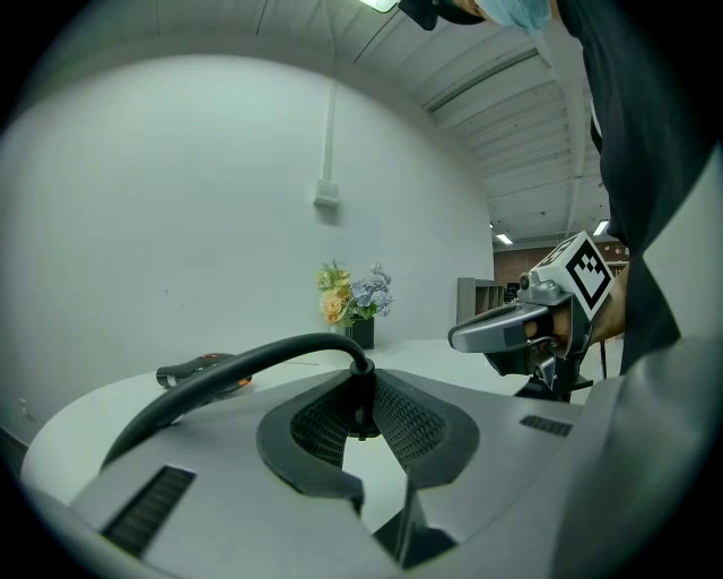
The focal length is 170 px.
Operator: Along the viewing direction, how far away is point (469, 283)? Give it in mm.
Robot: 1175mm
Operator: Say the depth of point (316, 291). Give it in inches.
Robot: 25.3in
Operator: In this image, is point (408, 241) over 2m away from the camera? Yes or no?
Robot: no
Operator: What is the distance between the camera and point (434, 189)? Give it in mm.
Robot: 1112mm
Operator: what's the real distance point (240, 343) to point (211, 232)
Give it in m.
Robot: 0.384m
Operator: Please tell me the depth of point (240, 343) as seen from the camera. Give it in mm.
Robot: 493mm
